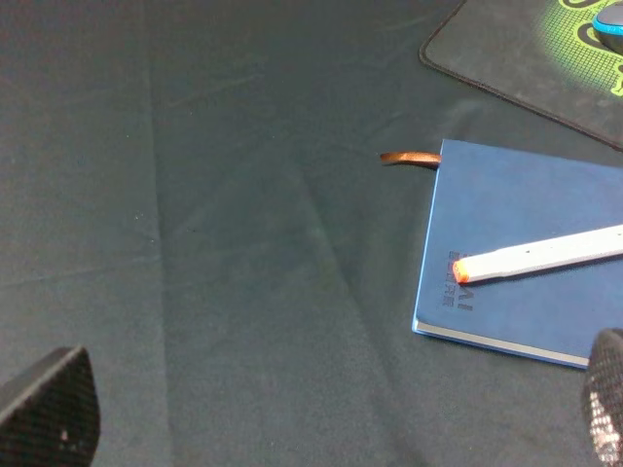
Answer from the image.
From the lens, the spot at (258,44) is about 51 centimeters away.
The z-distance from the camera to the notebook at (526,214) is 40 centimeters.
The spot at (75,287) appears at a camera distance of 39 centimeters.
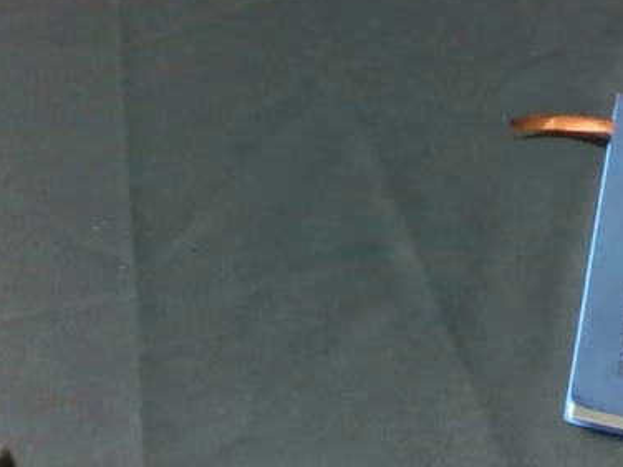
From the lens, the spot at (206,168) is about 44 centimeters away.
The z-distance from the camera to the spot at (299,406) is 37 centimeters.
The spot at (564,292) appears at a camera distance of 39 centimeters.
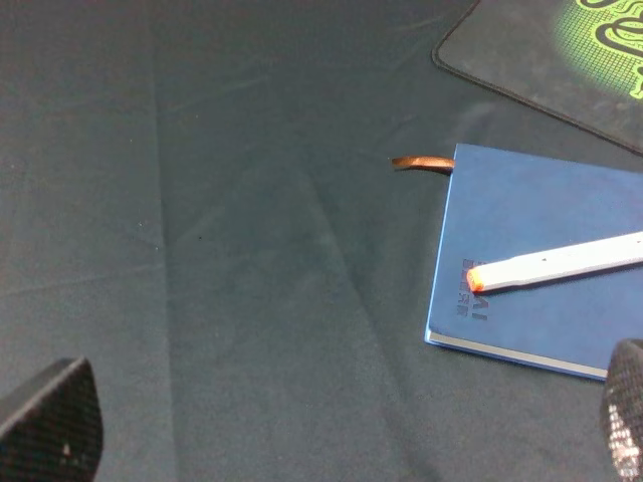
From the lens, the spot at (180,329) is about 37 centimeters away.
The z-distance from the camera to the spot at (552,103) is 47 centimeters.
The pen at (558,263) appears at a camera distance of 37 centimeters.
